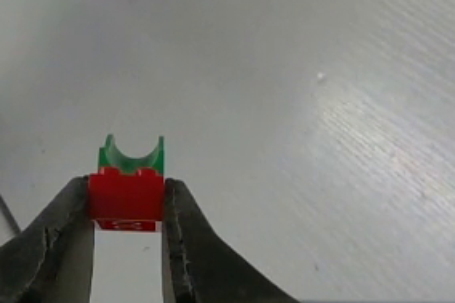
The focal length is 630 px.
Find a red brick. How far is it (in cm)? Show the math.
Position in the image: (127, 199)
Opposite edges: (124, 227), (126, 174)
Apparent size = √((126 − 124)² + (227 − 174)²) = 53 px
Physical size ≈ 1.1 cm
Distance from the camera = focal length × physical size ÷ apparent size = 630 × 1.1 ÷ 53 = 13.1 cm
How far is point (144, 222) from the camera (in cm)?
11.4
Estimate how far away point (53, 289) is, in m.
0.084
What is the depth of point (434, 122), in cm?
28.4
